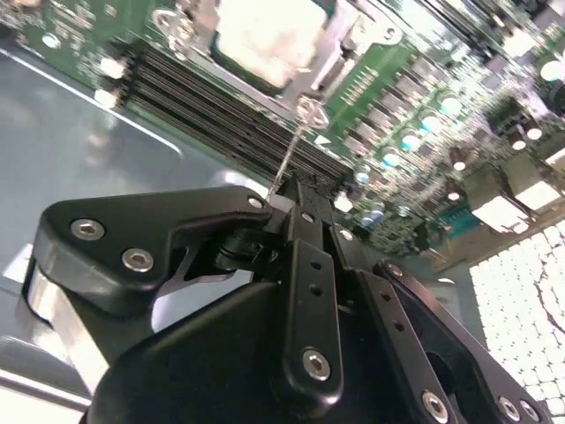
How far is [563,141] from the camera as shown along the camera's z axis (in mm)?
168

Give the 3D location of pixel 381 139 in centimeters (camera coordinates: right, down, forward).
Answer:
(5.7, -4.0, 19.6)

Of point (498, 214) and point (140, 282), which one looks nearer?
point (140, 282)

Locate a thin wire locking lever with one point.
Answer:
(291, 150)

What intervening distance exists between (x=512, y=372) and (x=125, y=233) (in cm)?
17.4

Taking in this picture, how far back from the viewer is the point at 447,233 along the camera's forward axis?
0.750 ft

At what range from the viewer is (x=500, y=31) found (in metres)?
0.14

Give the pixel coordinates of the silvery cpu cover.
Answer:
(340,45)

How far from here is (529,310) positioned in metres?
0.16

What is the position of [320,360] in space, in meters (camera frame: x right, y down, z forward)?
(0.007, 0.027, 0.064)

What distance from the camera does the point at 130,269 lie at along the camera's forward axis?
67mm

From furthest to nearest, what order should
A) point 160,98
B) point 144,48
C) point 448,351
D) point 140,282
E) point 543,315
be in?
point 160,98
point 144,48
point 543,315
point 448,351
point 140,282

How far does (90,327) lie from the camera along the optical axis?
0.209 ft

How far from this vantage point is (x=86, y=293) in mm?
67

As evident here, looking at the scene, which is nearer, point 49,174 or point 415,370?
point 415,370

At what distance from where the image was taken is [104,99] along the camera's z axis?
0.19 m

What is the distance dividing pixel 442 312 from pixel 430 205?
0.13m

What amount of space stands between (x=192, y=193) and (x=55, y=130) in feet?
0.43

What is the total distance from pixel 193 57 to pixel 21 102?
0.307ft
